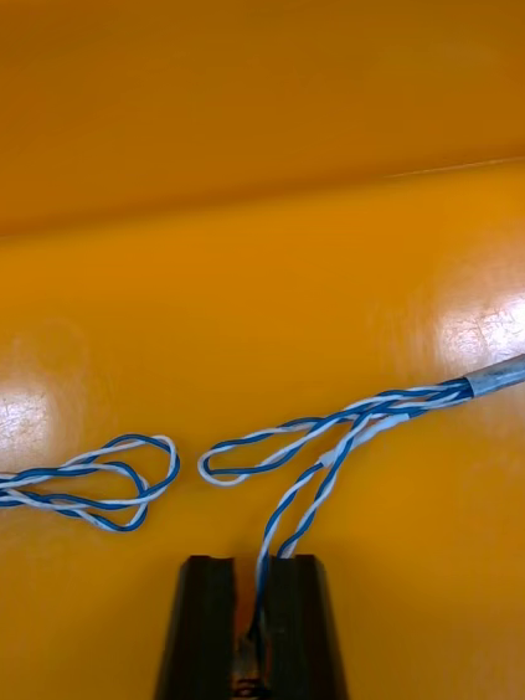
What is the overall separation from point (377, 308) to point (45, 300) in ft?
0.28

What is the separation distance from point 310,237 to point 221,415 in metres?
0.05

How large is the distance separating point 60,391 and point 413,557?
0.09m

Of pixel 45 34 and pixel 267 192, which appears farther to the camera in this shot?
pixel 267 192

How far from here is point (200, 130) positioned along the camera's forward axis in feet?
0.32

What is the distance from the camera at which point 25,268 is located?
4.87 inches

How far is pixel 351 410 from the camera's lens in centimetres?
11.6

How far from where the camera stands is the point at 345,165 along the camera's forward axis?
4.71 inches

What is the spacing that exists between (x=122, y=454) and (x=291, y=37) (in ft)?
0.31

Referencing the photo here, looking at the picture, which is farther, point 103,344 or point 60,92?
point 103,344

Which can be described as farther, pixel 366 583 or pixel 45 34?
pixel 366 583

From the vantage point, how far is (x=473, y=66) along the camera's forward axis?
0.09 m

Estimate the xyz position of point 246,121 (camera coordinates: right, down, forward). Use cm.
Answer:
(-0.3, -4.7, 9.8)

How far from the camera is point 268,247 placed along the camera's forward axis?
0.13 m

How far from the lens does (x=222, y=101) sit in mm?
92

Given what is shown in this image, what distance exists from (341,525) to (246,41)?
0.10 metres

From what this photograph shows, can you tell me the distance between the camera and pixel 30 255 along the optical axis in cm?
12.4

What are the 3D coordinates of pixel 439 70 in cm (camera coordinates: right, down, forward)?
(3.5, -5.5, 9.3)

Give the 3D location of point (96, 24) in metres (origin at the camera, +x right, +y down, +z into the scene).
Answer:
(-0.025, -0.049, 0.070)

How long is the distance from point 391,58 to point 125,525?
11.2cm

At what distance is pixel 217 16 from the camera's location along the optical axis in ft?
0.24
